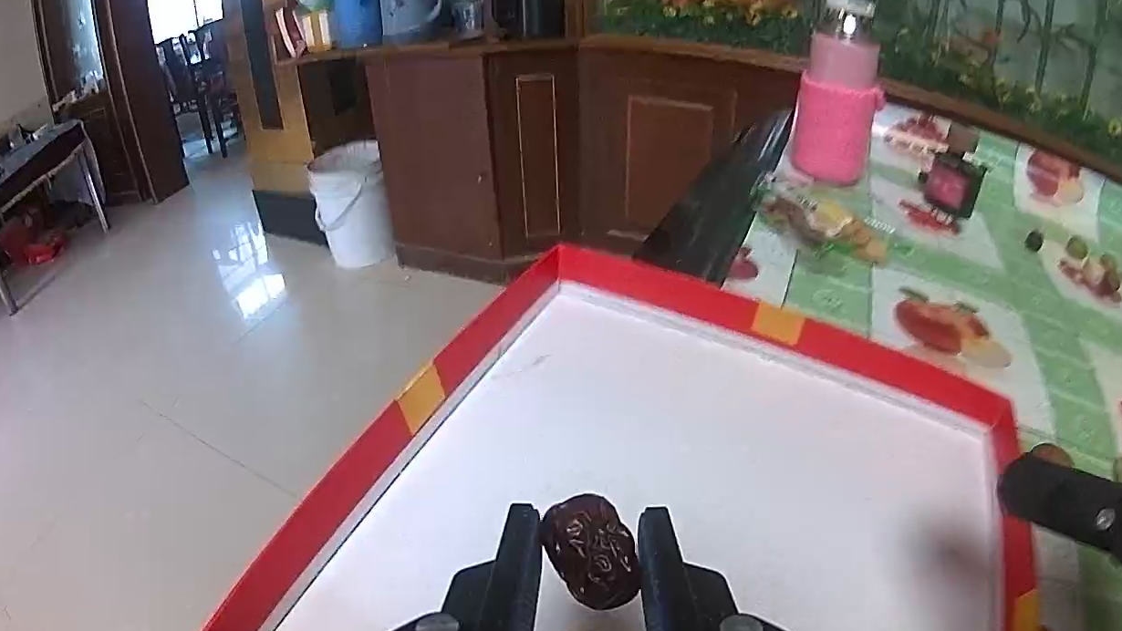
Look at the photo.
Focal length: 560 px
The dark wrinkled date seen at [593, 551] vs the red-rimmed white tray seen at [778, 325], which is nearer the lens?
The dark wrinkled date

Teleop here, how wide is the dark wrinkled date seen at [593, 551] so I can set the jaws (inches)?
Around 0.7 inches

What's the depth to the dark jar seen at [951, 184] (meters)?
Around 0.446 meters

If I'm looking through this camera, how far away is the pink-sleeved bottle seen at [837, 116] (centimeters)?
Around 44.6 centimeters

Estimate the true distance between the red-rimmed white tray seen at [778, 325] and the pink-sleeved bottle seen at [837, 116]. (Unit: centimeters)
Around 30.9 centimeters

